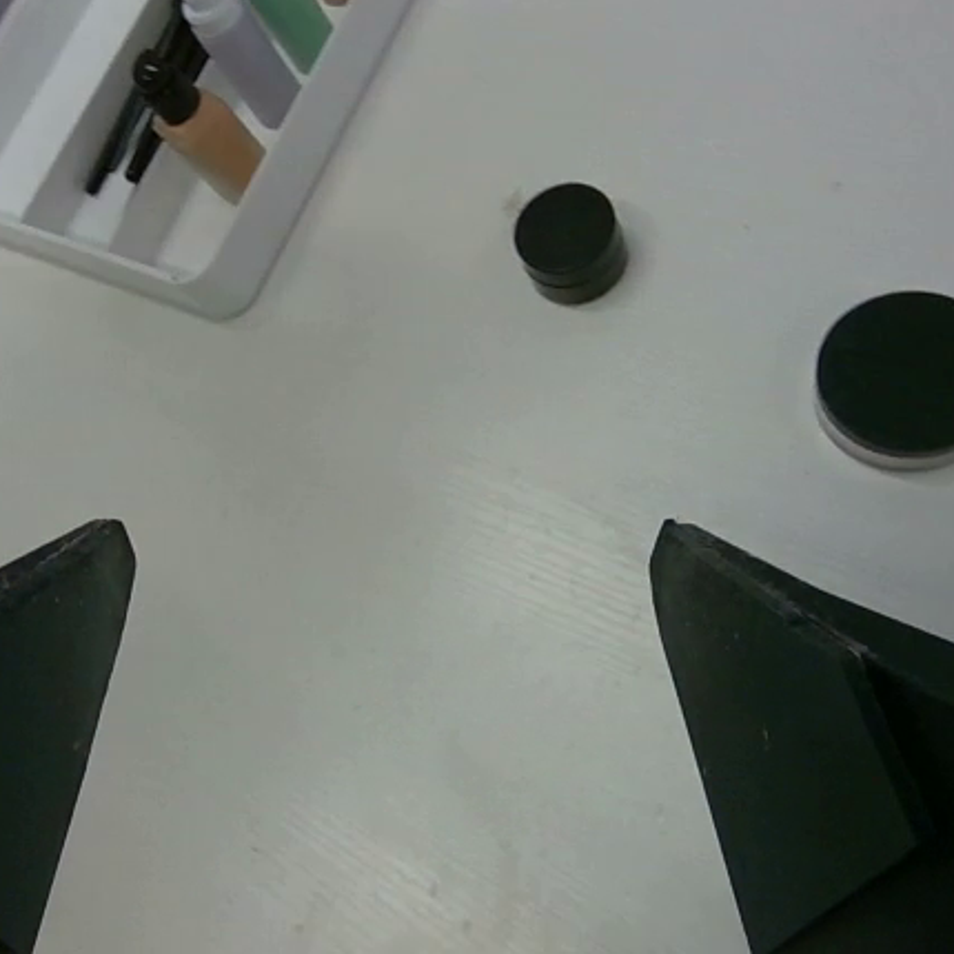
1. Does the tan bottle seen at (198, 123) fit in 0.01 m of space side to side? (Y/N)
N.
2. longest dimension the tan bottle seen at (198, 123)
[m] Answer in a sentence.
From one end to the other, the tan bottle seen at (198, 123) is roughly 0.080 m.
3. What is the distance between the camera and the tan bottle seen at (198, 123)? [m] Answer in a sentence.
Seen from the camera, the tan bottle seen at (198, 123) lies at a depth of 0.432 m.
